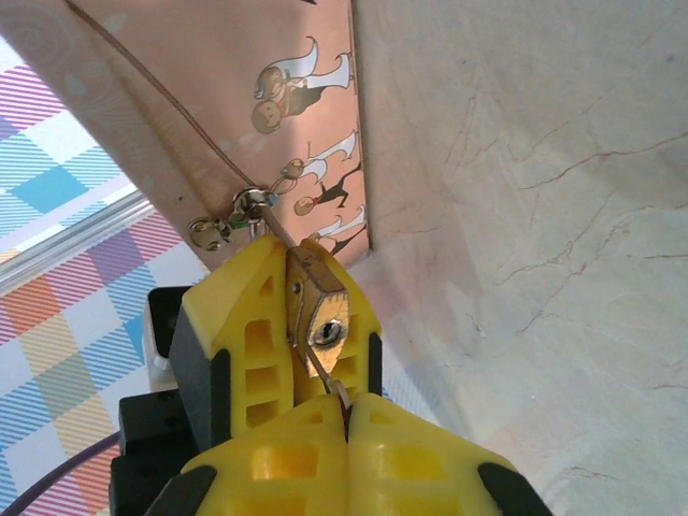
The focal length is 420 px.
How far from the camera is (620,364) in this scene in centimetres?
11.5

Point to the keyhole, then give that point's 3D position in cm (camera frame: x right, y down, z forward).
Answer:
[330, 334], at (-0.2, 2.1, 11.9)

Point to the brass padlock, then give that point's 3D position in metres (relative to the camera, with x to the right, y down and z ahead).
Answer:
(319, 306), at (-0.005, 0.012, 0.111)

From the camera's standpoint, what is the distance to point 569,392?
0.149 m

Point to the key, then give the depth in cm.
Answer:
(324, 371), 12.0 cm

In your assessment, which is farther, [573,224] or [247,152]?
[247,152]

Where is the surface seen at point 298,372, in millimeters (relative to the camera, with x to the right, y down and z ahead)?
(-13, 35, 131)

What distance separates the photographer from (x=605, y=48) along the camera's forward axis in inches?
2.81

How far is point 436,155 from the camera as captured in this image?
0.139 m

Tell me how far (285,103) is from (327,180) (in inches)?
1.97

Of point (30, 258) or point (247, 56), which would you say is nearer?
point (247, 56)

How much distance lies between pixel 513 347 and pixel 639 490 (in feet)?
0.198

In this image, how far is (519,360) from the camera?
170 millimetres

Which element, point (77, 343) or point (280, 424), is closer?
point (280, 424)

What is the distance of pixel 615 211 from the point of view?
0.290ft

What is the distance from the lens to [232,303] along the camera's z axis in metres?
0.119

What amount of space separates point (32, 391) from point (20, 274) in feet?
0.727

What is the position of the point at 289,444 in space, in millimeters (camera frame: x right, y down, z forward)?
(-8, 31, 71)

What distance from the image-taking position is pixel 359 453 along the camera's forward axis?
0.066 m

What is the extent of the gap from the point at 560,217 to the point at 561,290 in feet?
0.086
